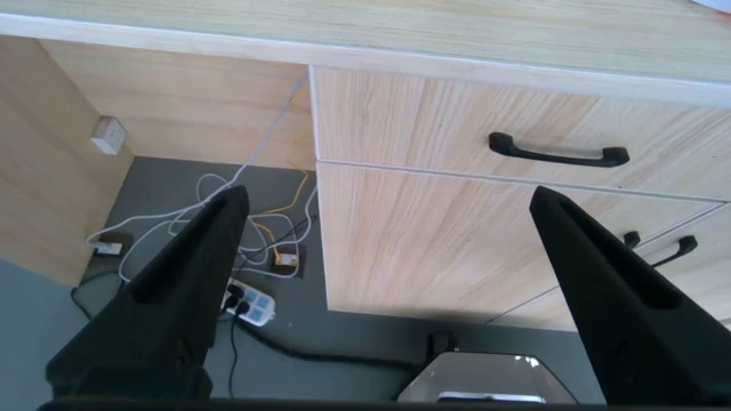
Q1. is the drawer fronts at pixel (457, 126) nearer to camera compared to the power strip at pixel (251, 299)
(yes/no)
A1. yes

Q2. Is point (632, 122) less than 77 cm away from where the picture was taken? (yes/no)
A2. yes

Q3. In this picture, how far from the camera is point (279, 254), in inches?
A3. 42.4 in from the camera.

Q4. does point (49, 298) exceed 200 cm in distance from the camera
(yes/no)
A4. no

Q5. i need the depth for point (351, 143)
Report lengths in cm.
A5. Point (351, 143) sits about 35.6 cm away.

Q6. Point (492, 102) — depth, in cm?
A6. Close to 29.9 cm.

